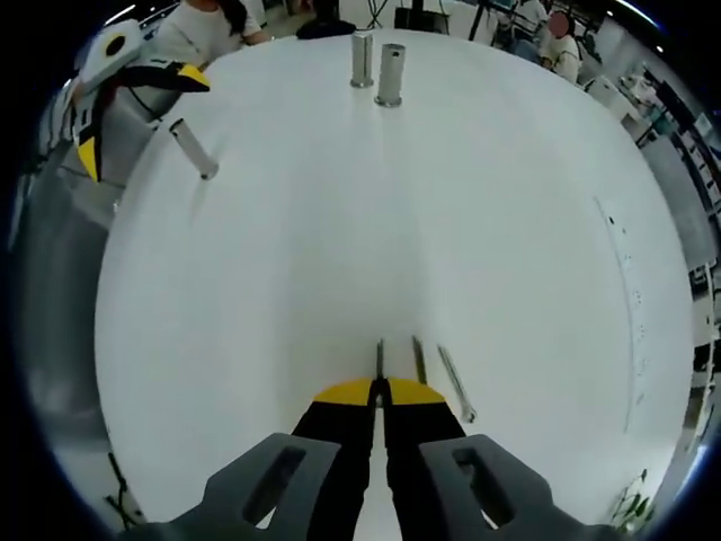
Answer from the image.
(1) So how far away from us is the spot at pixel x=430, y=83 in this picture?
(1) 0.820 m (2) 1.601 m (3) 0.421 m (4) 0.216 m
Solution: 4
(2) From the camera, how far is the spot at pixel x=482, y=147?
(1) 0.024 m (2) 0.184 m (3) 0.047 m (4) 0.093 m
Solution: 2
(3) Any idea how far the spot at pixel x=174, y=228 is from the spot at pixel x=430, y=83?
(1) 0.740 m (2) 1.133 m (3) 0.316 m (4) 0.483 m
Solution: 3
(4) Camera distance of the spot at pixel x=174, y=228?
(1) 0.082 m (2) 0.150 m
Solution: 2
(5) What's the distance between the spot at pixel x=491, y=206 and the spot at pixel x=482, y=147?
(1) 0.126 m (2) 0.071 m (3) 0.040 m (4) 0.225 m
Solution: 2
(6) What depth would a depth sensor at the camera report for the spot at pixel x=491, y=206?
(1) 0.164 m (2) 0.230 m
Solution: 1
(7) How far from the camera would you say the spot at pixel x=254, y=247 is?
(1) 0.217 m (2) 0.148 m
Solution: 2
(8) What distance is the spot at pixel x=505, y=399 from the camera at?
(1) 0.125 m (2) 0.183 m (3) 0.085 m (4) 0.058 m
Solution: 1
